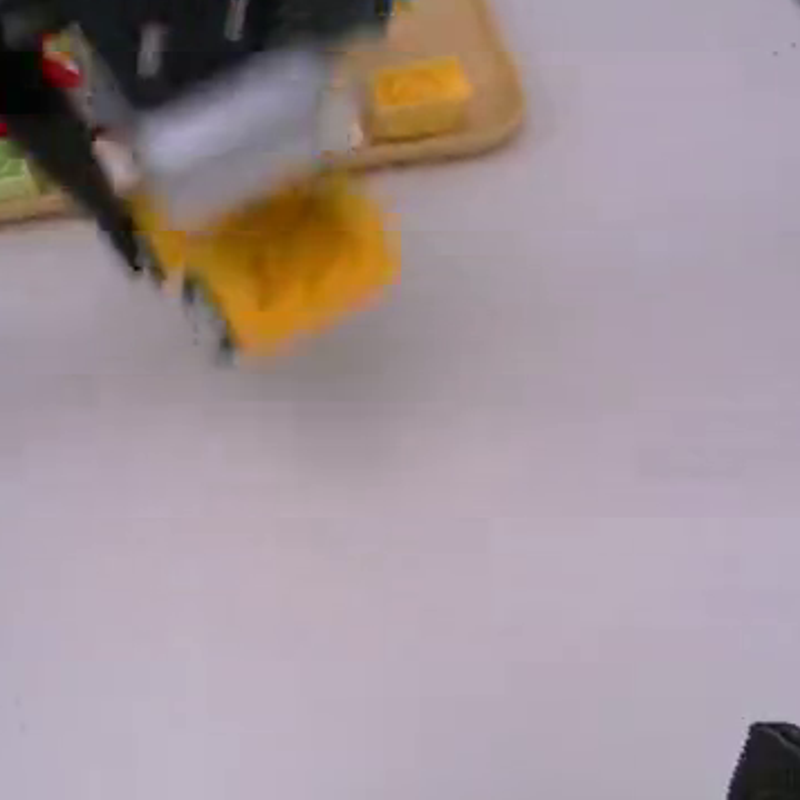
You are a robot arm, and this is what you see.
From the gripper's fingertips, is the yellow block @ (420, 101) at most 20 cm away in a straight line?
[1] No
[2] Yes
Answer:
1
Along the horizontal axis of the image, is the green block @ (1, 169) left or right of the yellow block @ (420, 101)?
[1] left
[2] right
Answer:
1
